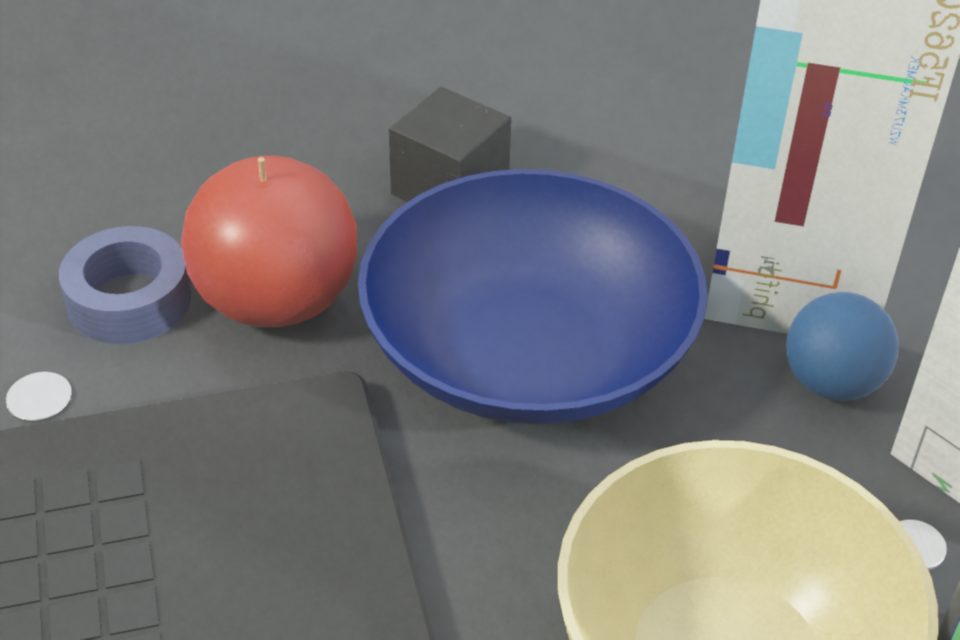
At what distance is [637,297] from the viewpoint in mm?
609

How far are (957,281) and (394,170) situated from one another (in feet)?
0.858

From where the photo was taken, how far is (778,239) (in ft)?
1.888

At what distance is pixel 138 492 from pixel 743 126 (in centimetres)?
25.8

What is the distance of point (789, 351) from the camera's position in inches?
22.57

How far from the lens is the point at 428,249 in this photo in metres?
0.617

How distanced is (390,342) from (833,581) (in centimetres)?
18.9

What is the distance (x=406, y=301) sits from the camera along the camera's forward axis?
60.1cm

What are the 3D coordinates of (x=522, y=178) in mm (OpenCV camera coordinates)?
(18, -60, 625)

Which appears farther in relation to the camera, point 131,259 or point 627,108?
point 627,108

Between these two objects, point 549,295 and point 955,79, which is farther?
point 955,79

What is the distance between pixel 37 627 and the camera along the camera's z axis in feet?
1.602

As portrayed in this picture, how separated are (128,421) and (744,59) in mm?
373

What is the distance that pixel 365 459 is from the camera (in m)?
0.543

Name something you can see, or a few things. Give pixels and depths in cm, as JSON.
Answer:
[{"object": "ball", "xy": [842, 346], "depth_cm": 55.5}, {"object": "coin", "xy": [39, 397], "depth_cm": 57.5}]

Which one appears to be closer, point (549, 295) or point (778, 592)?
point (778, 592)

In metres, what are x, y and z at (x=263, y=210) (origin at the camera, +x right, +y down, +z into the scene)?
(-0.083, -0.042, 0.564)

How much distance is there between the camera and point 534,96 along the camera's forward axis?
0.724m
